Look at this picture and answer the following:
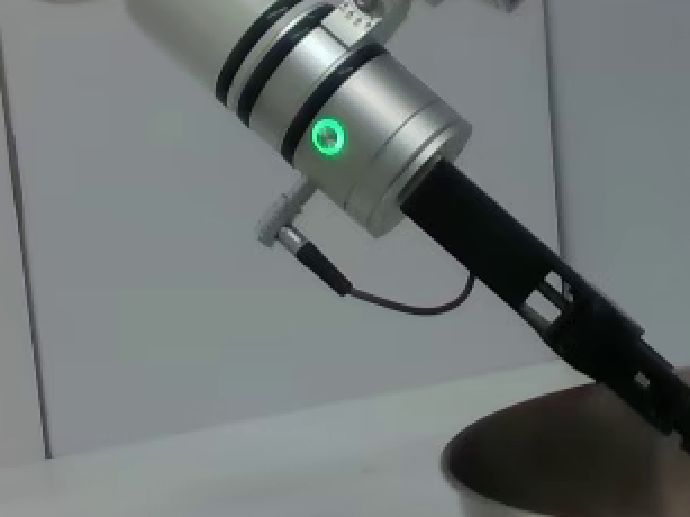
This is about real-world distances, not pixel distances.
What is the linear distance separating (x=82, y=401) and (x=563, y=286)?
19.52 inches

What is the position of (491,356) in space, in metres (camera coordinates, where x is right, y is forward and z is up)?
(0.108, 1.001, -0.072)

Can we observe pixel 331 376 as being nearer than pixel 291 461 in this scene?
No

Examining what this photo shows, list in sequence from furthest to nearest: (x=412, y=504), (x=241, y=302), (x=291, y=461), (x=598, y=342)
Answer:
(x=241, y=302), (x=291, y=461), (x=412, y=504), (x=598, y=342)

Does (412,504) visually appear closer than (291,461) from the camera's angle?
Yes

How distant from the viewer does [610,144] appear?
3.157 ft

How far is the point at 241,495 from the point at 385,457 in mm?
99

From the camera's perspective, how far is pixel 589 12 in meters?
0.960

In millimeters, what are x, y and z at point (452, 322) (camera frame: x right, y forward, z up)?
(78, 985, -47)

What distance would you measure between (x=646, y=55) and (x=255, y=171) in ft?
0.901

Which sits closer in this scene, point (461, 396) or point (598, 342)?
point (598, 342)

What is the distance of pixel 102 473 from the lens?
0.825 m

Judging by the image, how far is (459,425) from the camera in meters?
0.859

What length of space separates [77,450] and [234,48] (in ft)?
1.561

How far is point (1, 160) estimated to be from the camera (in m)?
0.846

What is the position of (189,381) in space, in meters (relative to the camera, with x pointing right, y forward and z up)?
(-0.103, 0.907, -0.082)

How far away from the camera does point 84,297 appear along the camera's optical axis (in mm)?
874

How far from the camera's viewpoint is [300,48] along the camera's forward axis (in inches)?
18.23

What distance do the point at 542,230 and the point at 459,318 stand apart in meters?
0.094

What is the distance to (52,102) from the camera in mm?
856

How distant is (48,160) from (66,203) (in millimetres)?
29

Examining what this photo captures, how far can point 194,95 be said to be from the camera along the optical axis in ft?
2.924

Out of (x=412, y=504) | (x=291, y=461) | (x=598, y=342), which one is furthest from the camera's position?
(x=291, y=461)
